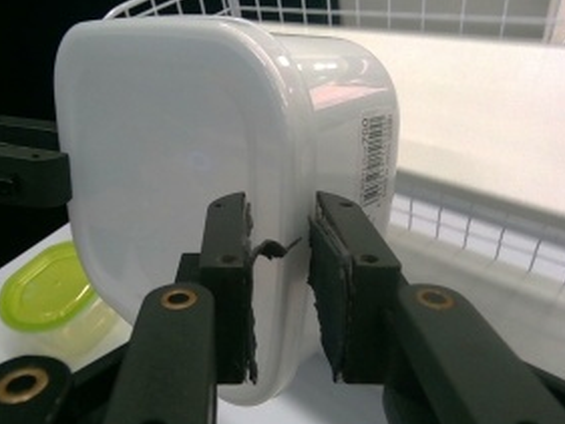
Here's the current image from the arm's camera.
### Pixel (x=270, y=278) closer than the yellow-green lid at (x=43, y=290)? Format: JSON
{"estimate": true}

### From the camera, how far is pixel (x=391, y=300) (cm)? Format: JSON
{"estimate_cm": 7.8}

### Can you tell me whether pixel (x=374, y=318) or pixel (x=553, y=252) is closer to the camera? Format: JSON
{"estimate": "pixel (x=374, y=318)"}

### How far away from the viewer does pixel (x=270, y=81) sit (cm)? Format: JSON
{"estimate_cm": 9.6}

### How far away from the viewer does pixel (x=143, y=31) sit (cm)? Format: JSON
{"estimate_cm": 13.2}

